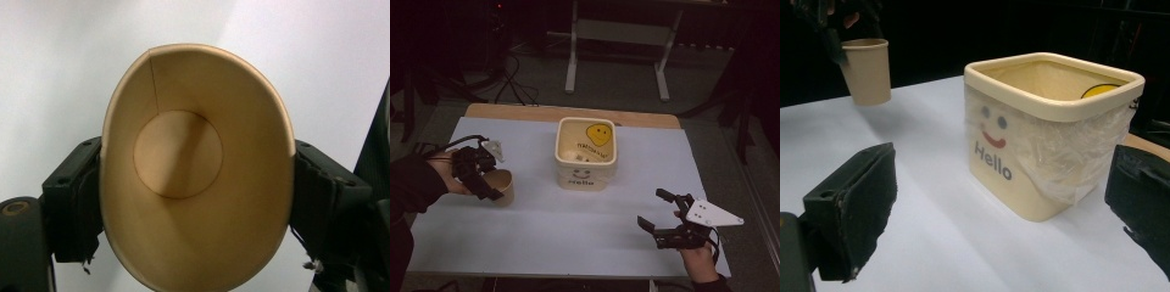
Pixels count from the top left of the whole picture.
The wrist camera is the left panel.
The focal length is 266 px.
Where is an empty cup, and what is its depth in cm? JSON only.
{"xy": [178, 156], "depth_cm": 16.0}
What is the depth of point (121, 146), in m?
0.104
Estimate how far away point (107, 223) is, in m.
0.078
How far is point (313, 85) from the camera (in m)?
0.243
